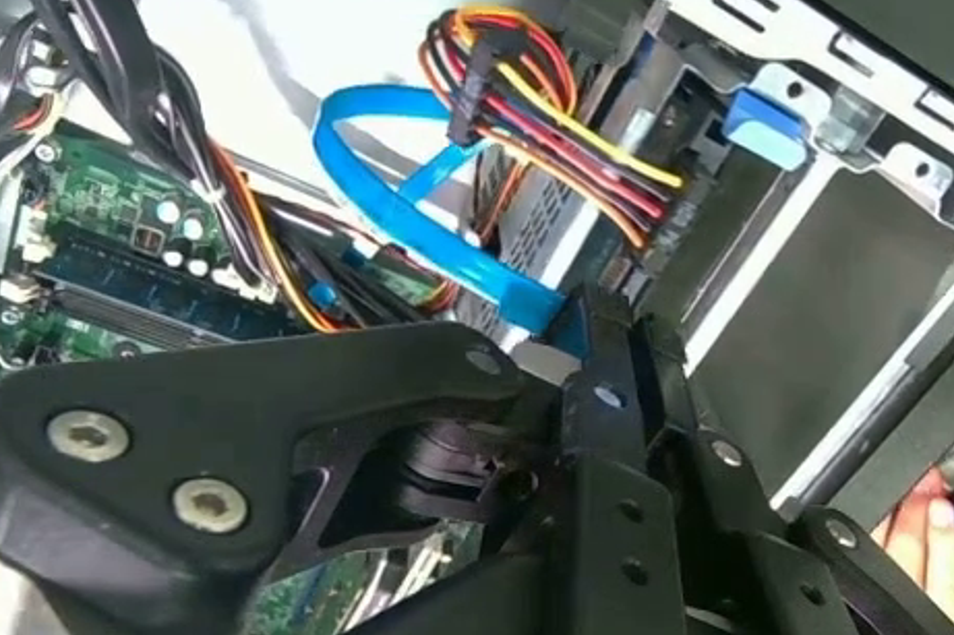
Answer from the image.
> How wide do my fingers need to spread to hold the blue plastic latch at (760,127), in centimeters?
1.0
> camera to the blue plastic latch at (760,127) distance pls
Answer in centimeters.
16.2
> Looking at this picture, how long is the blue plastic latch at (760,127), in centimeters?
1.8
